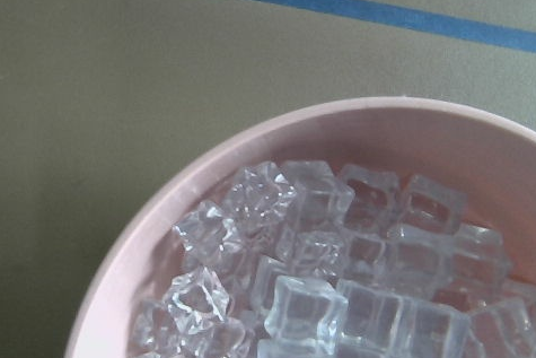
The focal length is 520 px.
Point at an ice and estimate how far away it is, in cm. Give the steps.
Pixel: (306, 314)
Edge pixels: (274, 304), (341, 321)
Size in the image = √((341 − 274)² + (321 − 304)²) = 69 px
Physical size ≈ 2.7 cm
Distance from the camera = focal length × physical size ÷ size in the image = 520 × 2.7 ÷ 69 = 20.3 cm
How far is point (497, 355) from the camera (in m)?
0.200
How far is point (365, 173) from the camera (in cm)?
21.6
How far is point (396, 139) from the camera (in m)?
0.187
